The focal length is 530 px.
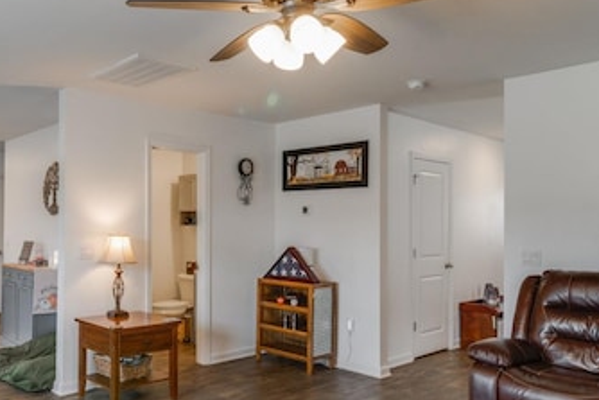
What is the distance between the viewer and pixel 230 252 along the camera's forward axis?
539cm

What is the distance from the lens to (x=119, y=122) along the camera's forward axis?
4431mm

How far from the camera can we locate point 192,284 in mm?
6019

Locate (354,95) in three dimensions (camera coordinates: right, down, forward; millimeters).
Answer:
(427, -877, 4830)

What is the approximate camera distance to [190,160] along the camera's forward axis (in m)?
6.72

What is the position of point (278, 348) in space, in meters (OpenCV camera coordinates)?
(-0.22, 1.51, 5.32)

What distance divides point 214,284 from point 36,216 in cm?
251

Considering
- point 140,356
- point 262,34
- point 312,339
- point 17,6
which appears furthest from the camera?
point 312,339

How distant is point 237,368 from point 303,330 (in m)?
0.74

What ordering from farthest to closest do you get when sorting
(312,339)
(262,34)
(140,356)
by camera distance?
(312,339), (140,356), (262,34)

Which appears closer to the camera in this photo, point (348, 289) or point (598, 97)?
point (598, 97)

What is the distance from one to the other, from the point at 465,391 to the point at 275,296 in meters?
1.93

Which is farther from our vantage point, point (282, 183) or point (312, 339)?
point (282, 183)

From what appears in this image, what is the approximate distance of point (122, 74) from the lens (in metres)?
3.77

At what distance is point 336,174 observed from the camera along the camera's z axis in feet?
17.7

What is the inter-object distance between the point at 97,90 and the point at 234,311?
2.57 meters

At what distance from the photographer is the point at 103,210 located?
14.0 feet

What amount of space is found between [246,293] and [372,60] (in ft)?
9.14

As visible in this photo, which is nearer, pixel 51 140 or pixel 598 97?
pixel 598 97

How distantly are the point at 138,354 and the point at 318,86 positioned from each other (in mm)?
2536

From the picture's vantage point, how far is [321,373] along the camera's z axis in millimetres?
5031

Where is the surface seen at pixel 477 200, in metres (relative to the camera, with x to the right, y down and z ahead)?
(2.03, 0.03, 6.82)

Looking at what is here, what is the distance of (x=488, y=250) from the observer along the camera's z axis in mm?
7036
